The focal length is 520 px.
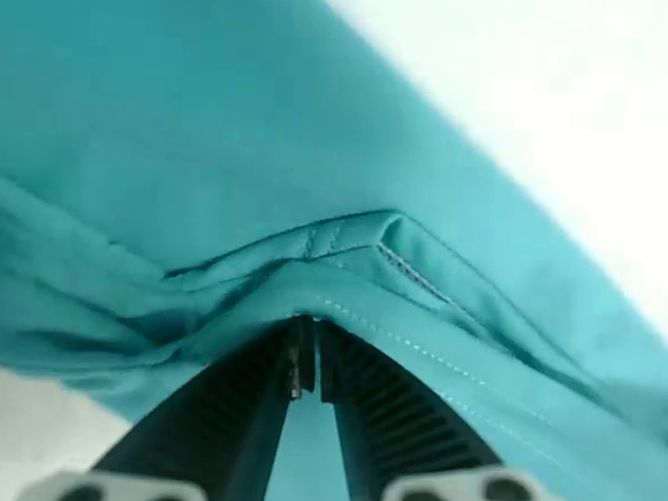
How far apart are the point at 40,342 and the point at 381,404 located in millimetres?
86

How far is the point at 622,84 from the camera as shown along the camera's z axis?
12.8 centimetres

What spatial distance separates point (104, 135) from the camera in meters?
0.120

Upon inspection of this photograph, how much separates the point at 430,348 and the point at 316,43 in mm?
80

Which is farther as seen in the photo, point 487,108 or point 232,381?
point 487,108

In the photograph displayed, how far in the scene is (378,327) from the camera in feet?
0.432

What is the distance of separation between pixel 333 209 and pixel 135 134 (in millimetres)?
49

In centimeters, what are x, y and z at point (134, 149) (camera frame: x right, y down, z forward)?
(-4.6, -2.3, 12.2)

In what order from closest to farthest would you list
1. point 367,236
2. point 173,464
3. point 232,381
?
1. point 173,464
2. point 232,381
3. point 367,236

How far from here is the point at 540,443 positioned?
144 mm

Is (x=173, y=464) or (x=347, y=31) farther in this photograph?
(x=347, y=31)

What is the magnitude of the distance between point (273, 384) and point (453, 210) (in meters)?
0.061

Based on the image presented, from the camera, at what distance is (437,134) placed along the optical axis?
5.03 inches

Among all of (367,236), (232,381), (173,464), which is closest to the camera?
(173,464)

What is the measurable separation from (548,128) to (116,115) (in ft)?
0.338

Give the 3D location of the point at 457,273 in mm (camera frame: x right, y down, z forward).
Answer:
(31, 6, 131)

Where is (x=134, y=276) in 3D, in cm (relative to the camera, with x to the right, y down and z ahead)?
(-4.9, 0.6, 12.8)

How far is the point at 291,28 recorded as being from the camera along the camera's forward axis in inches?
4.71

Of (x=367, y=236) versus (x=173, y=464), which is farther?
(x=367, y=236)

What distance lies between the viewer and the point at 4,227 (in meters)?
0.123

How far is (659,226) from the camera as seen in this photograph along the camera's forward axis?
13.6 cm

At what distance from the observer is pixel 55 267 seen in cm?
12.6

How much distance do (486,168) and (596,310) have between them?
0.049 m
